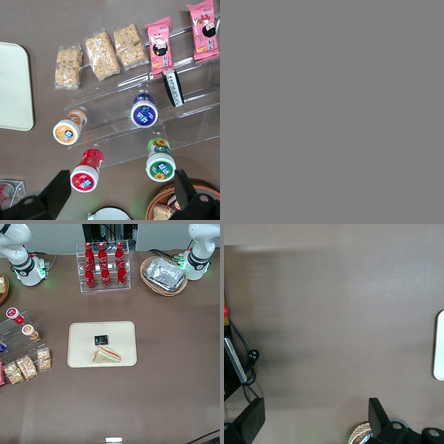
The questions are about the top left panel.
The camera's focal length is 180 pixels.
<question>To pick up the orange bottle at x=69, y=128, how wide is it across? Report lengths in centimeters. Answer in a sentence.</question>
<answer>The true width of the orange bottle at x=69, y=128 is 4.9 cm.</answer>
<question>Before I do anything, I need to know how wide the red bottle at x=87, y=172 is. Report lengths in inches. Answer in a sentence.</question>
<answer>To grasp the red bottle at x=87, y=172, the gripper must open about 1.9 in.</answer>
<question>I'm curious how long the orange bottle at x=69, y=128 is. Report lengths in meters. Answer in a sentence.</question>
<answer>From one end to the other, the orange bottle at x=69, y=128 is roughly 0.095 m.</answer>
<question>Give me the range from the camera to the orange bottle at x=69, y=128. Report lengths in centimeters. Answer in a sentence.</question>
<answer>The orange bottle at x=69, y=128 sits 37.6 cm from the camera.</answer>
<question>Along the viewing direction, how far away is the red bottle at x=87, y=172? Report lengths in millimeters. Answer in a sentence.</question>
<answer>From where the picture was taken, the red bottle at x=87, y=172 is about 340 mm away.</answer>
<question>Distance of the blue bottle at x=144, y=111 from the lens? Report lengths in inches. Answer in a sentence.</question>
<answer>The z-distance from the camera to the blue bottle at x=144, y=111 is 13.9 in.</answer>
